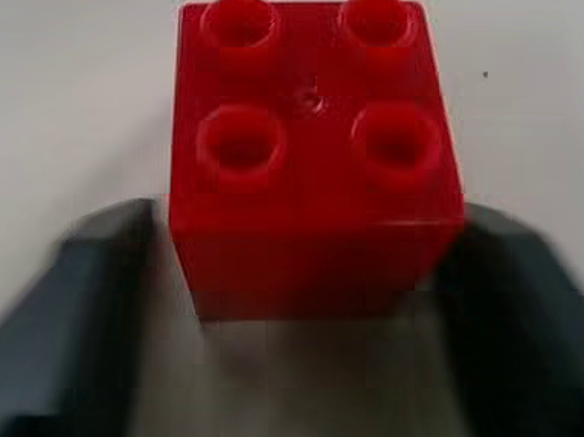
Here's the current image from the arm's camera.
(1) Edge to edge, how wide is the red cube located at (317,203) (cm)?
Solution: 3.5
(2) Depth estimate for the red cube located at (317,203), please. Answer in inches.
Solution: 2.8
